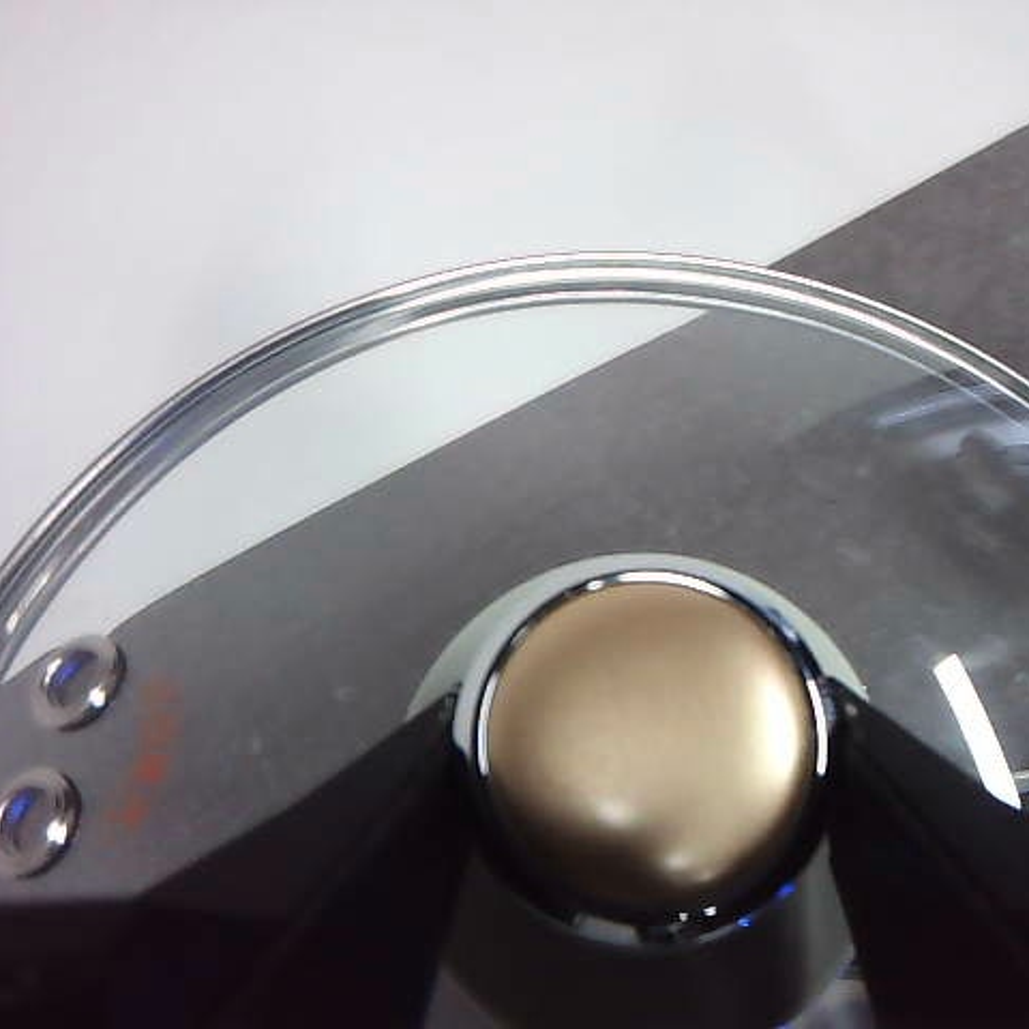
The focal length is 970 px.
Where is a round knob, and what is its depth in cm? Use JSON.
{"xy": [652, 719], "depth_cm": 10.0}
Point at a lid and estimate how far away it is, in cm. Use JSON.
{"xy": [236, 601], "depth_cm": 77.4}
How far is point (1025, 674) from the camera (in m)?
0.587
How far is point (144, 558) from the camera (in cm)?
77.6
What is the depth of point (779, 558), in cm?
68.8
